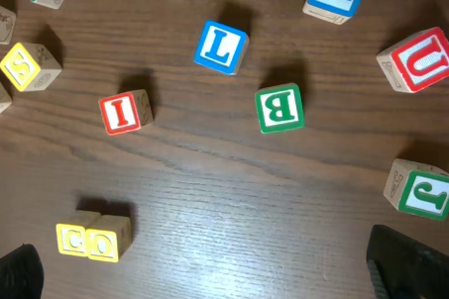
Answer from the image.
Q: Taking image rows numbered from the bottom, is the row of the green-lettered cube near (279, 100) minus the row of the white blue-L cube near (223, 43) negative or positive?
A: negative
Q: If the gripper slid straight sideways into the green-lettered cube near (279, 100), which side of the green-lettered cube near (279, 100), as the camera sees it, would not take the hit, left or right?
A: right
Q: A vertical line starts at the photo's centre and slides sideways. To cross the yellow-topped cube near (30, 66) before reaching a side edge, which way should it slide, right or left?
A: left
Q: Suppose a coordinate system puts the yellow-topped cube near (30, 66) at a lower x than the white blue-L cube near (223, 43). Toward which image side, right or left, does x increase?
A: right
